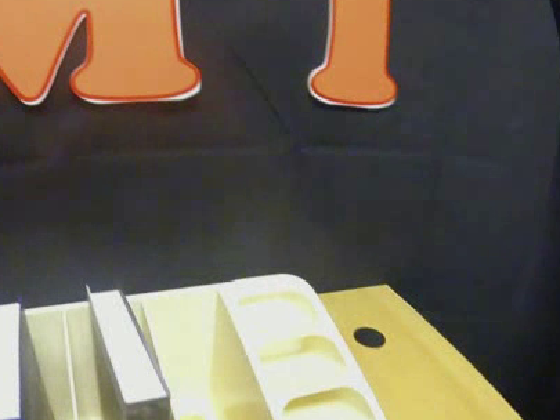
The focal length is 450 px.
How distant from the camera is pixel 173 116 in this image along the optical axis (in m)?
0.51

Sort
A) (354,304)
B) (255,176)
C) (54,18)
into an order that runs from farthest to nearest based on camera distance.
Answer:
1. (354,304)
2. (255,176)
3. (54,18)

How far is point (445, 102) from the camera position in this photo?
0.67 meters

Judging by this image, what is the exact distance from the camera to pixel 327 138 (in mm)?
609

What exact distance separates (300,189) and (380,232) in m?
0.18

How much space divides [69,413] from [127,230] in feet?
0.91

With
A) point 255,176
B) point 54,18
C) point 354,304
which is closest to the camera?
point 54,18

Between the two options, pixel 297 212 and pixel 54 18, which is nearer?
pixel 54 18

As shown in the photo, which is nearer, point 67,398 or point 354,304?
point 67,398

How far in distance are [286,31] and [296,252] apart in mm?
364

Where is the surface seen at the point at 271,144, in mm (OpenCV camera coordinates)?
(-6, -97, 579)

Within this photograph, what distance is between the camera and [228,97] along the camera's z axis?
0.53 meters

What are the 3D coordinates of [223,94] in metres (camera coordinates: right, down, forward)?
(-0.058, -0.159, 0.521)

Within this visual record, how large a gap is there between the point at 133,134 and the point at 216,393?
359 millimetres

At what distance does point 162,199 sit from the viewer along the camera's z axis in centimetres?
55.1

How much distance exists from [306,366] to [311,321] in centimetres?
5.6

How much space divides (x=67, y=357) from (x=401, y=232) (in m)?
0.58

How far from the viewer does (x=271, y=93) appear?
547mm

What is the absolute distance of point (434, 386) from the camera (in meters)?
0.59

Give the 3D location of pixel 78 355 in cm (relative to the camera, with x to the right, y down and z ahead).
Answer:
(-20.4, 16.9, 39.5)

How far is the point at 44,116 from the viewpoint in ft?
1.45

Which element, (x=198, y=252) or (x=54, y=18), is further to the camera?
(x=198, y=252)

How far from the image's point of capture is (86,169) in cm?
49.1
